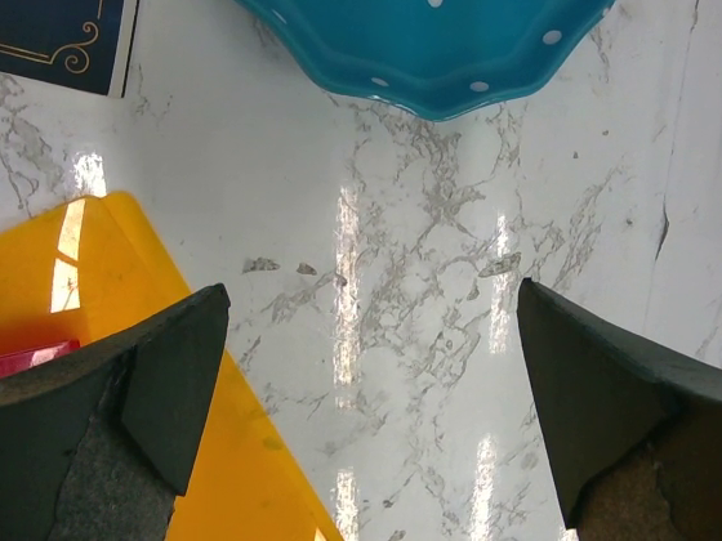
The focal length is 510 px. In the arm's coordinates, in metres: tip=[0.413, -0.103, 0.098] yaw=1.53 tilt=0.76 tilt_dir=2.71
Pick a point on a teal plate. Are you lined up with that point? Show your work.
Teal plate: pixel (441, 19)
Where the gripper would land if lowered vertically: (307, 241)
Offset right in the image ≈ 0.058 m
Offset up in the image ≈ 0.096 m
Image right, in the arm's axes = (cos(yaw), sin(yaw)) = (cos(1.53), sin(1.53)) = (0.041, 0.999)
Image up, in the arm's axes = (-sin(yaw), cos(yaw)) = (-0.999, 0.041)
Move = offset right × image right + offset up × image up = 0.058 × (0.041, 0.999) + 0.096 × (-0.999, 0.041) = (-0.094, 0.062) m
Goal = tip + move = (0.413, -0.103) + (-0.094, 0.062) = (0.319, -0.041) m
Length of the move = √((-0.094)² + 0.062²) = 0.113 m
Lined up (within 0.02 m)? 0.113 ≥ 0.02, so no
